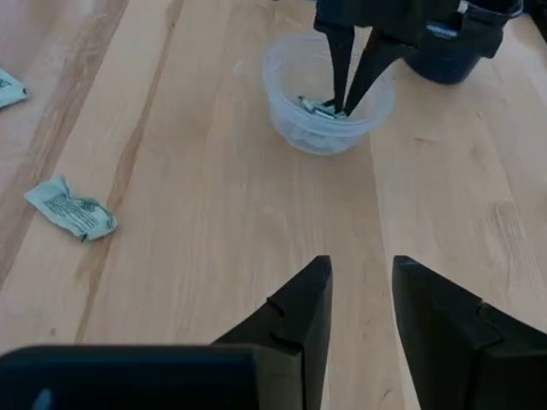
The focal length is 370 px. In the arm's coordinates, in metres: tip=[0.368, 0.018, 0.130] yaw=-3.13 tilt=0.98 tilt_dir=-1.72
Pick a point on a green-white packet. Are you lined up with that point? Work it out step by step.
Green-white packet: at (75, 212)
Where the gripper would land, going straight down: (289, 364)
Error right in the picture ≈ -0.141 m
Error up in the picture ≈ 0.080 m
Picture right, in the arm's axes = (cos(yaw), sin(yaw)) = (cos(-3.13), sin(-3.13)) = (-1.000, -0.012)
Picture up, in the arm's axes = (-sin(yaw), cos(yaw)) = (0.012, -1.000)
Move = error right × picture right + error up × picture up = -0.141 × (-1.000, -0.012) + 0.080 × (0.012, -1.000) = (0.142, -0.078) m
Target = tip + move = (0.368, 0.018) + (0.142, -0.078) = (0.510, -0.060) m
Length of the move = √(0.142² + (-0.078)²) = 0.162 m
Lined up (within 0.02 m)? 0.162 ≥ 0.02, so no
